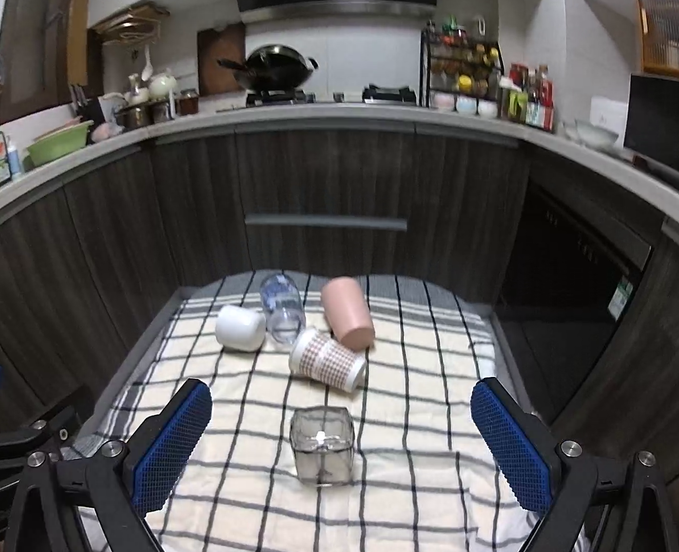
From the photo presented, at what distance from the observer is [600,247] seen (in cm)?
53.1

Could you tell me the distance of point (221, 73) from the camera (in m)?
1.30

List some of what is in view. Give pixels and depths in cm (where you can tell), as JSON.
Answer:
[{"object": "pink cup", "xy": [347, 319], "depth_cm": 48.5}, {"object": "clear square glass cup", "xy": [322, 444]}, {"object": "checked cloth", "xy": [408, 512], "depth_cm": 27.2}, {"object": "white cup", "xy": [240, 327], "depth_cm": 46.3}, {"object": "wok", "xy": [280, 66], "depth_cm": 98.5}, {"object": "checked paper cup", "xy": [327, 359], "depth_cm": 41.1}]

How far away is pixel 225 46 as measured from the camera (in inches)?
48.13

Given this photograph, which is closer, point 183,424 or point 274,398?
point 183,424

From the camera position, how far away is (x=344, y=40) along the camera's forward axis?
1206 mm

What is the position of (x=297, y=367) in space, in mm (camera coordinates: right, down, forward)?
(-59, 126, 423)

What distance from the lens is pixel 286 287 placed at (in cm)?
53.3

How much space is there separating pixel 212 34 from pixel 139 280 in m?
1.27

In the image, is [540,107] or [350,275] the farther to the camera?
[350,275]

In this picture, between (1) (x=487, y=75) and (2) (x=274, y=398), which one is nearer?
(2) (x=274, y=398)

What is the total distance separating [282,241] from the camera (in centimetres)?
117.4

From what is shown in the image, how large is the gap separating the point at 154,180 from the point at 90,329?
63.3cm

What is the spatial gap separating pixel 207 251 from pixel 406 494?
1.18 m

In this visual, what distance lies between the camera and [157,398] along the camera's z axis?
396mm

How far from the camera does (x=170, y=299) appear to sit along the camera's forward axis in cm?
126.6

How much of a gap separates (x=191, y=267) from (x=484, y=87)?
1.49m

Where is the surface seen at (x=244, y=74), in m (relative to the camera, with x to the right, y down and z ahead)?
(-0.364, -0.776, 0.995)
